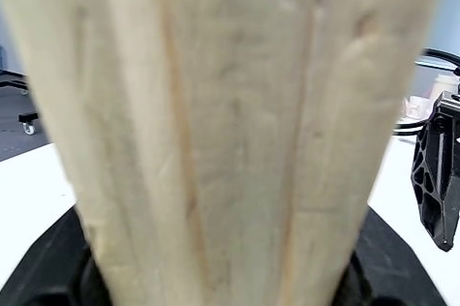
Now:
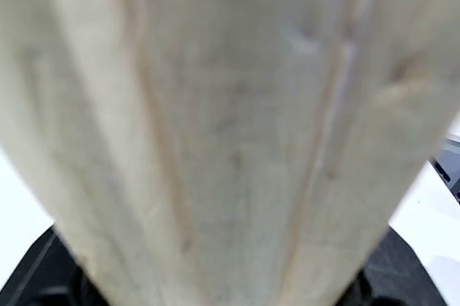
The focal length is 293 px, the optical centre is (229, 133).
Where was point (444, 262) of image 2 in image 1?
out of view
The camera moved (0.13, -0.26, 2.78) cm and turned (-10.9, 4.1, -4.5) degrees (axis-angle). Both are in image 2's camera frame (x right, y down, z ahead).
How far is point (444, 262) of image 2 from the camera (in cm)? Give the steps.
In image 1: out of view, so can't triangulate
Depth by eye ≈ 32.9 cm
